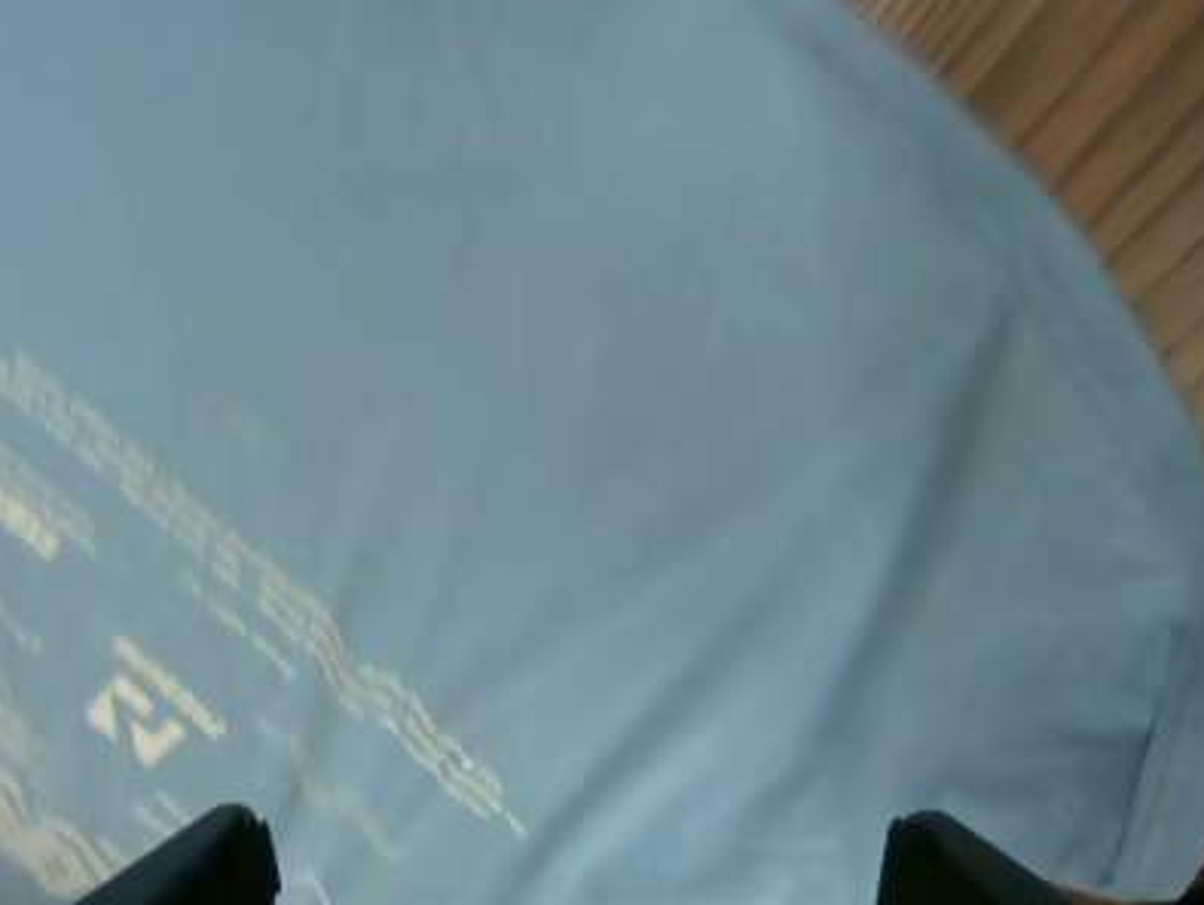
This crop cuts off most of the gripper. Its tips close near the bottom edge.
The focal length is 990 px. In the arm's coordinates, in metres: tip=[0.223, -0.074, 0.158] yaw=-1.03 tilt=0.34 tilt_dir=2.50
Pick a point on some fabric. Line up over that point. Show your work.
Fabric: pixel (395, 398)
Spot straight below the gripper: (808, 282)
Error right in the picture ≈ -0.115 m
Error up in the picture ≈ -0.049 m
Picture right, in the arm's axes = (cos(yaw), sin(yaw)) = (cos(-1.03), sin(-1.03)) = (0.515, -0.857)
Picture up, in the arm's axes = (-sin(yaw), cos(yaw)) = (0.857, 0.515)
Move = error right * picture right + error up * picture up = -0.115 * (0.515, -0.857) + (-0.049) * (0.857, 0.515) = (-0.101, 0.073) m
Target = tip + move = (0.223, -0.074) + (-0.101, 0.073) = (0.122, -0.001) m
Distance to move = sqrt((-0.101)^2 + 0.073^2) = 0.125 m
Lined up already (within 0.02 m)? 0.125 >= 0.02, so no
